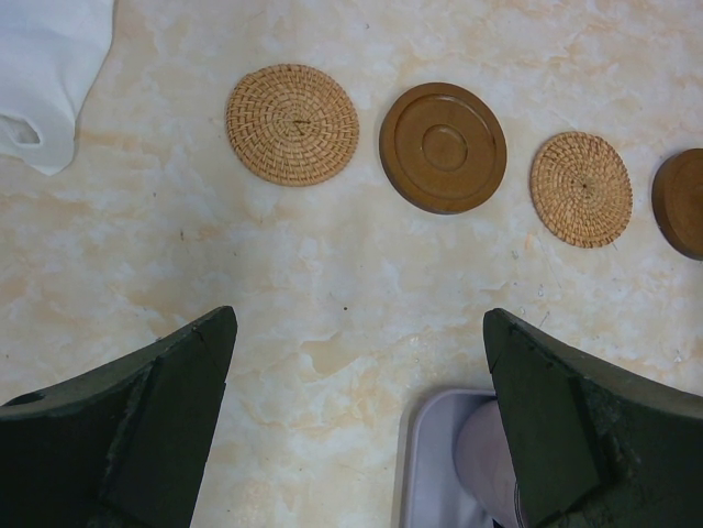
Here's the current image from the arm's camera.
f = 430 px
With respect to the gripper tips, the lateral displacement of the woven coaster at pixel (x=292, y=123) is 5.2 cm to the left.
